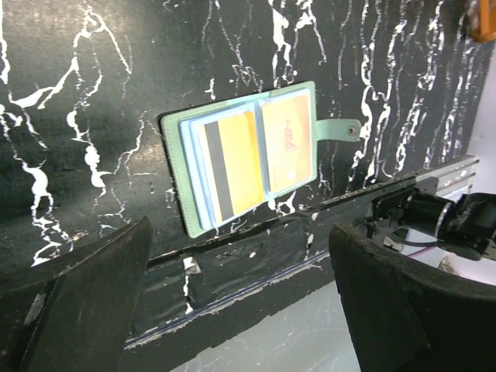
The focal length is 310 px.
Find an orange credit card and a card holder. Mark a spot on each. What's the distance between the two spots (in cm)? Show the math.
Orange credit card: at (287, 114), depth ≈ 27.8 cm
Card holder: at (242, 151), depth ≈ 25.9 cm
Gap across the image ≈ 5.5 cm
Depth gap = 27.8 - 25.9 = 1.9 cm
Total distance = √(gap across the image² + depth gap²) = √(5.5² + 1.9²) = 5.8 cm
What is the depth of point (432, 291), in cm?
6.7
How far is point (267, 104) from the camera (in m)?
0.264
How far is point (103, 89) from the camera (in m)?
0.192
